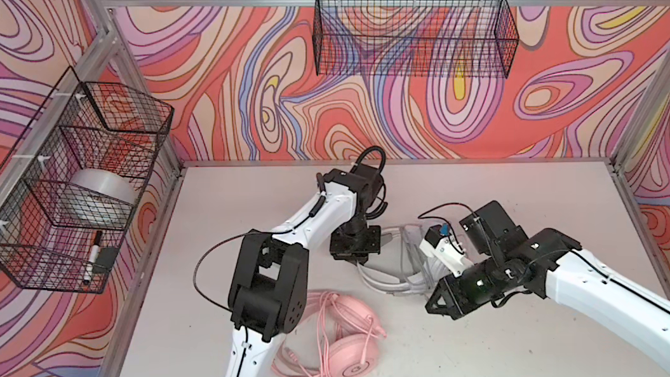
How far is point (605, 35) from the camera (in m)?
1.036
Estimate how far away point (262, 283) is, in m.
0.635
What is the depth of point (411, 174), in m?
1.263
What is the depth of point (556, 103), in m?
1.167
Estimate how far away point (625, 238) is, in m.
1.104
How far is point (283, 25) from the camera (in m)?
1.000
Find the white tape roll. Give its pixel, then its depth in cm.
(92, 197), 71.0 cm
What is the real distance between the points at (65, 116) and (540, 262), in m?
0.786
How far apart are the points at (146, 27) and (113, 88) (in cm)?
22.0
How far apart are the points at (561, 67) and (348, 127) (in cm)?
53.1
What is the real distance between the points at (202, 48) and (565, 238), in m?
0.859
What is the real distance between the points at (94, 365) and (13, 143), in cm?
48.0
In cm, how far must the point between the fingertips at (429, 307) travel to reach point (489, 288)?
14.5
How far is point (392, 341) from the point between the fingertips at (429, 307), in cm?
16.2
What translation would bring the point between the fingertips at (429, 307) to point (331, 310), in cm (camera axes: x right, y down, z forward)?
-17.8, 2.3, 7.7
